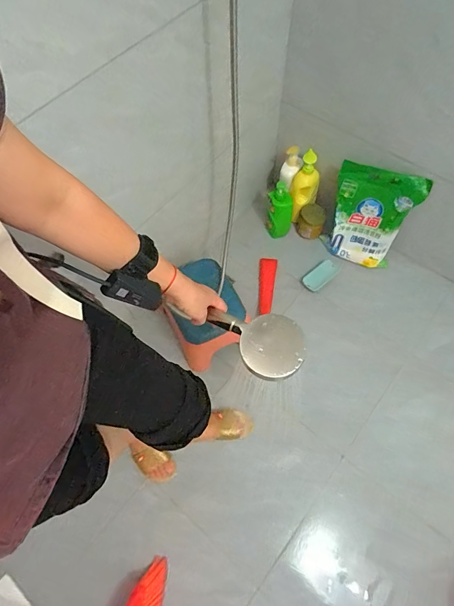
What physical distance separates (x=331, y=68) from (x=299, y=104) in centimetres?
14.8

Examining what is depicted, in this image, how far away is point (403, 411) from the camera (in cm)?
113.5

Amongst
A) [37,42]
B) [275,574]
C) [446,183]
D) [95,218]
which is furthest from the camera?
[446,183]

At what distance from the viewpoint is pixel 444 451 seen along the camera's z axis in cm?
108.6

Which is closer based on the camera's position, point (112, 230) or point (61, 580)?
point (112, 230)

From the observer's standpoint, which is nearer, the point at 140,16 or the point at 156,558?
the point at 140,16

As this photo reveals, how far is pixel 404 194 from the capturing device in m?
1.078

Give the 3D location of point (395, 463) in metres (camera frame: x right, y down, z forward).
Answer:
(0.501, 0.478, 1.064)

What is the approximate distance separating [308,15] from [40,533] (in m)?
1.575

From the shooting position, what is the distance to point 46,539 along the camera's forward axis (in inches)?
39.65

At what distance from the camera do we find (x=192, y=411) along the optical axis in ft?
1.964

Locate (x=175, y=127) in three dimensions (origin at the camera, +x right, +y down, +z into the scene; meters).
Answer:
(-0.120, -0.407, 0.829)

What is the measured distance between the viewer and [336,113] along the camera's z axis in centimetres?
110.1

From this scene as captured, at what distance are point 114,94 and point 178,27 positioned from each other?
181mm

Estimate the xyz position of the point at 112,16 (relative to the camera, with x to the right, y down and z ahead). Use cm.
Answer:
(-18.1, -45.4, 56.7)

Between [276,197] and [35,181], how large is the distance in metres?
1.013

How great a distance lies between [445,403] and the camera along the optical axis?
1.139 m

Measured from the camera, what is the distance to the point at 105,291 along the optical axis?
401 mm

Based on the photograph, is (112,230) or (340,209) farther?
(340,209)

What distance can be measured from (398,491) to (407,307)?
580 mm

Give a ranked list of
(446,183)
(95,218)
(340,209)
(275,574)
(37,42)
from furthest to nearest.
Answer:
1. (340,209)
2. (446,183)
3. (275,574)
4. (37,42)
5. (95,218)

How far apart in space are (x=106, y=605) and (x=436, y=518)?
921mm

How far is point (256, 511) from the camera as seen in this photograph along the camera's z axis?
1005 mm
